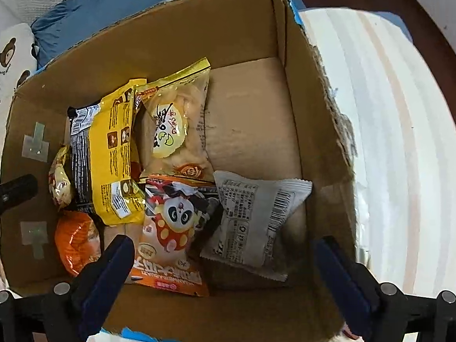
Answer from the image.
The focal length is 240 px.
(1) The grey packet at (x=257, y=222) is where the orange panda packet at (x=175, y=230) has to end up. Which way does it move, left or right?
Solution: right
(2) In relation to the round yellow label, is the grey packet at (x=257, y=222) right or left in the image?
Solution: right
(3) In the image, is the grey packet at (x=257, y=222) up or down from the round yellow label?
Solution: down
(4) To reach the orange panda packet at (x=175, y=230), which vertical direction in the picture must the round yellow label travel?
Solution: down
